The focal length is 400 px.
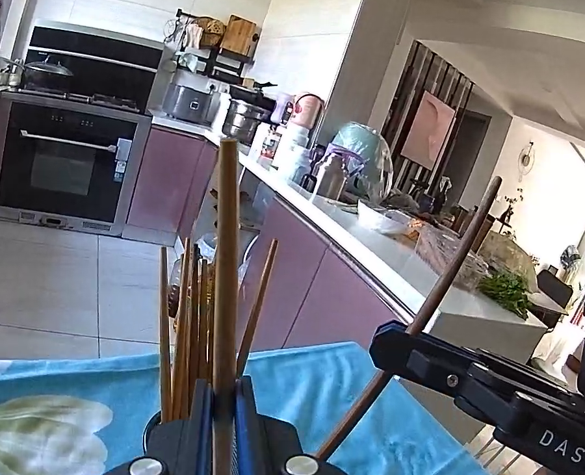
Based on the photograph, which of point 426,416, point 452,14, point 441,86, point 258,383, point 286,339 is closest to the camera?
point 258,383

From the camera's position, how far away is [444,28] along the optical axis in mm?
2826

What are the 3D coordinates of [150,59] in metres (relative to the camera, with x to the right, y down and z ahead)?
(-0.882, -1.214, 2.361)

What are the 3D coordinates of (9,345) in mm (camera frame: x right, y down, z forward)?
(-1031, 378, 1163)

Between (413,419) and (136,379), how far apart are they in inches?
14.91

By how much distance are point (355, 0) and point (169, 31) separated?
1374mm

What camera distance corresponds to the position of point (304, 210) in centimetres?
123.1

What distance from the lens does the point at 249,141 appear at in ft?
7.036

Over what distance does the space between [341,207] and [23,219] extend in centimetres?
188.0

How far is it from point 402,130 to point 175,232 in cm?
240.6

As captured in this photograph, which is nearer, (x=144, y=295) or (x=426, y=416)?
(x=426, y=416)

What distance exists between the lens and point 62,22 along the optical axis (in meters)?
2.012

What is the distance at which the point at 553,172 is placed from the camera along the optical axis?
13.281 feet

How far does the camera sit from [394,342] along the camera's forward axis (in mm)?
168

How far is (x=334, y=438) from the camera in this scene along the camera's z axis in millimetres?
177

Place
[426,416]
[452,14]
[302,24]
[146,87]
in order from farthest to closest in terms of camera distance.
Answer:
[452,14]
[146,87]
[302,24]
[426,416]

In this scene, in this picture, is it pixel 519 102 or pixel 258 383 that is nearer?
pixel 258 383

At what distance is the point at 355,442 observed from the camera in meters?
0.424

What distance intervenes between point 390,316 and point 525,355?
21.85 inches

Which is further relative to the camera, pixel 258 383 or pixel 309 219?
pixel 309 219

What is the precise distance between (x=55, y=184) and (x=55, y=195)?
0.066m

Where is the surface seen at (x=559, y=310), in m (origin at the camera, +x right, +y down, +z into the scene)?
(1.729, 0.387, 2.108)

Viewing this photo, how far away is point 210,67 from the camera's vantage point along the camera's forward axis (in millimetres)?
2625
